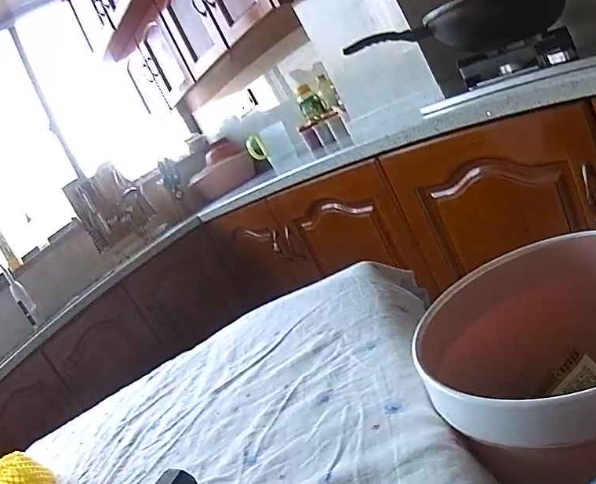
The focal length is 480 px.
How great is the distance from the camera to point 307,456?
0.300 meters

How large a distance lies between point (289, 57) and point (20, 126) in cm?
134.7

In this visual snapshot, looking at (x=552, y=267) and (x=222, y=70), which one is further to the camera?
(x=222, y=70)

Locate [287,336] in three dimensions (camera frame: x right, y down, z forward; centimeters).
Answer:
(-1.2, 9.9, 50.6)

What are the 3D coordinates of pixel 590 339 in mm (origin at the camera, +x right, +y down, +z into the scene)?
(245, 76, 347)

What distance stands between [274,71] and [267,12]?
1.858 ft

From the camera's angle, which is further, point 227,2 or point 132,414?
point 227,2

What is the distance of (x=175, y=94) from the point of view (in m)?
1.992

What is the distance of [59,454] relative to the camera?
1.924 ft

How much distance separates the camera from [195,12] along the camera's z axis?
160.6 centimetres

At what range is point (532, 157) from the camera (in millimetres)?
720

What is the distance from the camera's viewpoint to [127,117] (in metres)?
2.296

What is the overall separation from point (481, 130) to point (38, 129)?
2119 millimetres

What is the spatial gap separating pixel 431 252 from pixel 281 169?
3.191 ft

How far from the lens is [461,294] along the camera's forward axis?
36.0 cm

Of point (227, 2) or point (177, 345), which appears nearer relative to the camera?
point (227, 2)

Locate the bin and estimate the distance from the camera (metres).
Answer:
(568, 411), 0.188 metres

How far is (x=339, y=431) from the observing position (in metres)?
0.305
